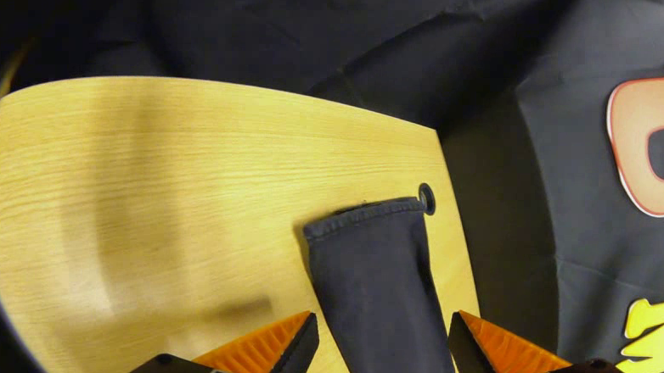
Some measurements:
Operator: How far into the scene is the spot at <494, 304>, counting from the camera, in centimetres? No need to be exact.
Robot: Roughly 42cm.
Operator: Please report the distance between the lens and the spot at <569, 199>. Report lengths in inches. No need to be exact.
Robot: Close to 12in.
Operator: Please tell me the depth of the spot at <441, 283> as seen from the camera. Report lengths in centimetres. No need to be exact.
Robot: Depth: 36cm.
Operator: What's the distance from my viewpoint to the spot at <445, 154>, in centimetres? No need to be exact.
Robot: The spot at <445, 154> sits about 50cm away.
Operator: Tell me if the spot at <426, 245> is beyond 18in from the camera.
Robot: no
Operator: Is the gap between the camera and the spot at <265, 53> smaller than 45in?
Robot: yes
